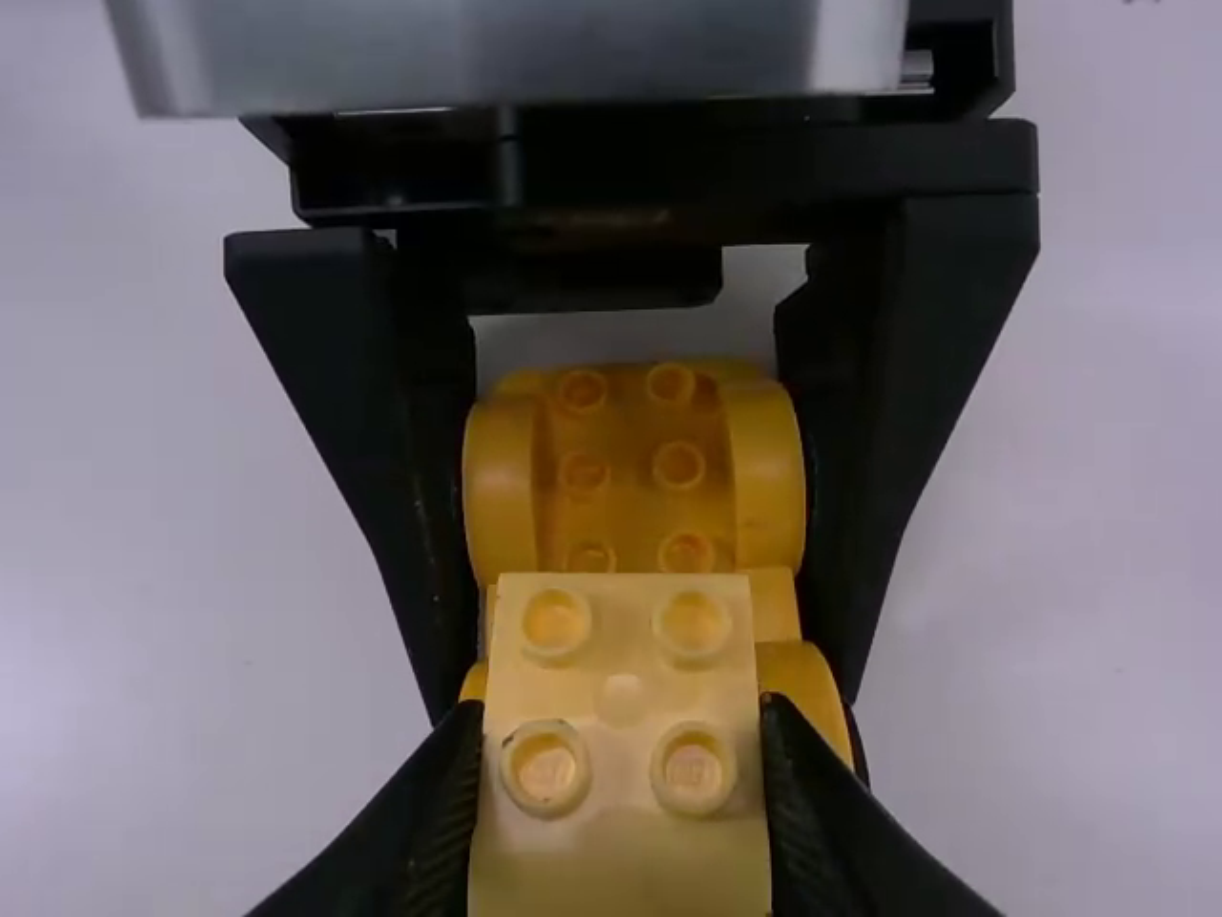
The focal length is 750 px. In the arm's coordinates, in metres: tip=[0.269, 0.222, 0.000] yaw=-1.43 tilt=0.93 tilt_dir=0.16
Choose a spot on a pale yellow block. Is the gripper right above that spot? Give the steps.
Pale yellow block: pixel (621, 841)
Spot straight below the gripper: (618, 741)
Offset right in the image ≈ 0.000 m
Offset up in the image ≈ -0.012 m
Image right, in the arm's axes = (cos(yaw), sin(yaw)) = (cos(-1.43), sin(-1.43)) = (0.140, -0.990)
Image up, in the arm's axes = (-sin(yaw), cos(yaw)) = (0.990, 0.140)
Move = offset right · image right + offset up · image up = 0.000 · (0.140, -0.990) + (-0.012) · (0.990, 0.140) = (-0.012, -0.002) m
Goal = tip + move = (0.269, 0.222) + (-0.012, -0.002) = (0.257, 0.220) m
Distance to move = √((-0.012)² + (-0.002)²) = 0.012 m
Lined up (within 0.02 m)? 0.012 < 0.02, so yes
